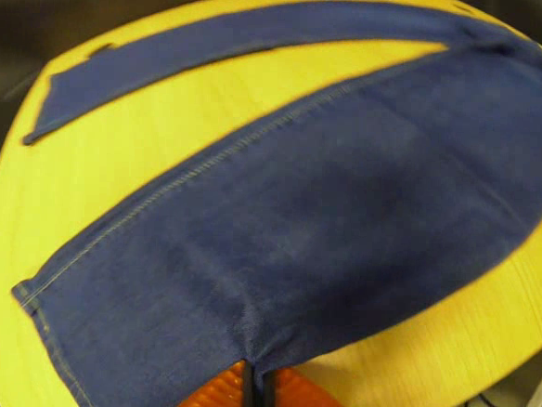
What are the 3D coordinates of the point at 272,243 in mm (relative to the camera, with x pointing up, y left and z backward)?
(-21, -1, -136)

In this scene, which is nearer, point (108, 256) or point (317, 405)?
point (317, 405)

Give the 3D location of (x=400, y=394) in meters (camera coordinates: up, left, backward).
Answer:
(-0.095, -0.061, -0.099)

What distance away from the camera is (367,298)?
0.121 metres

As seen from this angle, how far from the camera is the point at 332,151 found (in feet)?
0.530

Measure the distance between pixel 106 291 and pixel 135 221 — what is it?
0.150 feet

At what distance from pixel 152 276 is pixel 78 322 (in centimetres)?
5.5

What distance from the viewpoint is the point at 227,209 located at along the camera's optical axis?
14.8 centimetres

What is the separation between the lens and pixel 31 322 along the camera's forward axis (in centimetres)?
12.4

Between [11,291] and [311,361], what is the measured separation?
0.199m

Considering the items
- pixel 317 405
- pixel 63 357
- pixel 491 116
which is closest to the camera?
pixel 317 405

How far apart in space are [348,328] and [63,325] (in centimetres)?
15.2

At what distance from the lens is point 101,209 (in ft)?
0.533

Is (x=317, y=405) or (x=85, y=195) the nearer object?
(x=317, y=405)

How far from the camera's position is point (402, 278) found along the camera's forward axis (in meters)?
0.123

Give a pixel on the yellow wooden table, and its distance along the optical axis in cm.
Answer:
(105, 150), 19.3 cm

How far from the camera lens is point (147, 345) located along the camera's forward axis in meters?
0.115

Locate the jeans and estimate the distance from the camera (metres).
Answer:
(309, 225), 0.138 metres

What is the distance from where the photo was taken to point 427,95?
7.26 inches
